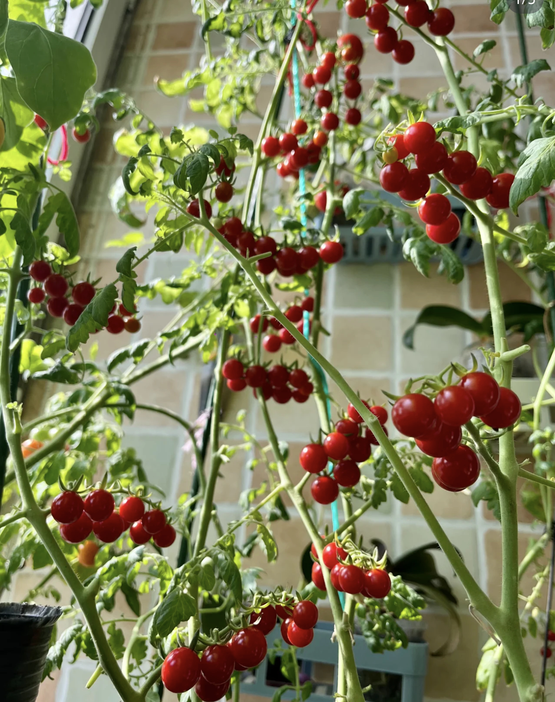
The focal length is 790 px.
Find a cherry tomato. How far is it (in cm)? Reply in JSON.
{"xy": [180, 670], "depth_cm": 45.6}
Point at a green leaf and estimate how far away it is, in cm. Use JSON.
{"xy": [49, 70], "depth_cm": 42.8}
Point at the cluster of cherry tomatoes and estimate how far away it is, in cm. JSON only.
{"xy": [451, 172], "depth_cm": 48.8}
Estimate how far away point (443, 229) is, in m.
0.524
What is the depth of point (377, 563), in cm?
51.0
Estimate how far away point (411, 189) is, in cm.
48.1
